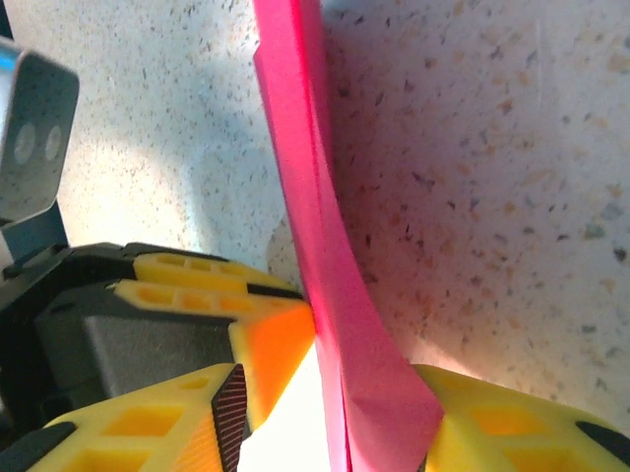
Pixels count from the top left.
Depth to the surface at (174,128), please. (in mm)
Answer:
191 millimeters
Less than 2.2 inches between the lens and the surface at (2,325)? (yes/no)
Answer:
no
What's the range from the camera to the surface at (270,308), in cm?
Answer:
12.1 centimeters
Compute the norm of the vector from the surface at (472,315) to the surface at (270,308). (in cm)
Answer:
5.9 centimeters
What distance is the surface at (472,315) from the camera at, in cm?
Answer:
9.4 centimeters
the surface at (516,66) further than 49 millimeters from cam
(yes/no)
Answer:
yes
